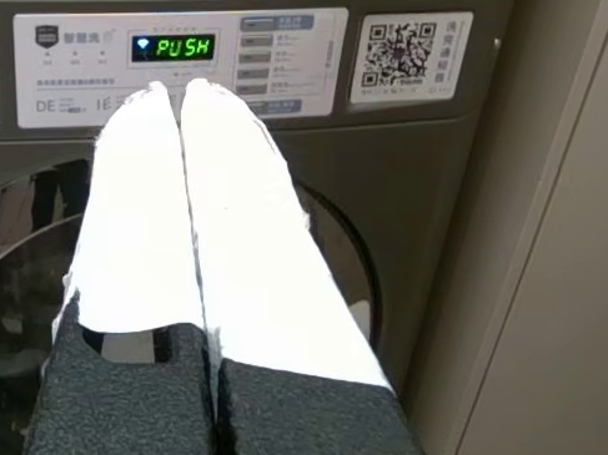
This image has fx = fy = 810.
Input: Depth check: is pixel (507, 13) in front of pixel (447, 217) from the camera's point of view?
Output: Yes.
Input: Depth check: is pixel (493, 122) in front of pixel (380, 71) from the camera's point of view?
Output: No.
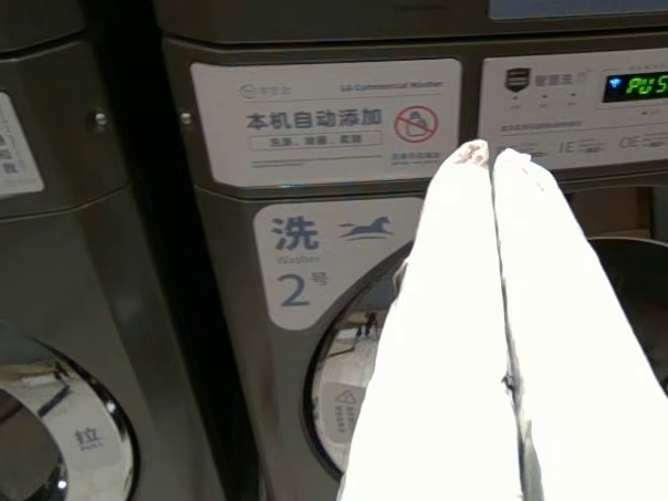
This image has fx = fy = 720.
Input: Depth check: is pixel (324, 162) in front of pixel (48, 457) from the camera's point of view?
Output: Yes.
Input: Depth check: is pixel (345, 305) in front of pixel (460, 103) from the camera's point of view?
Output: No.
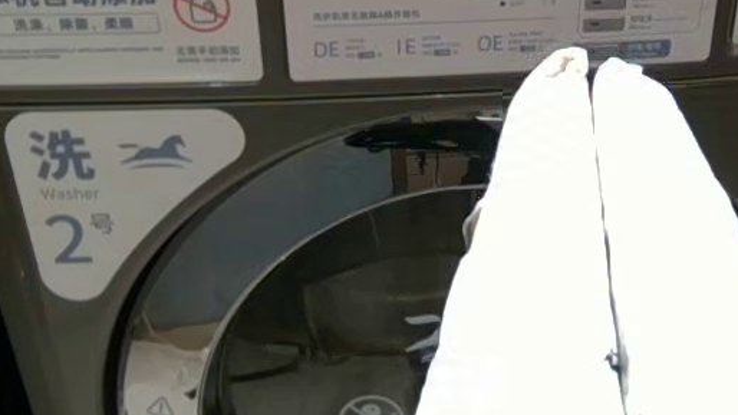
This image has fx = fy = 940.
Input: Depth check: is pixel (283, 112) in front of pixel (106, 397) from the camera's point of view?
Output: Yes.
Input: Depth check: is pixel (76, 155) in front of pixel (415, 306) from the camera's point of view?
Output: Yes.
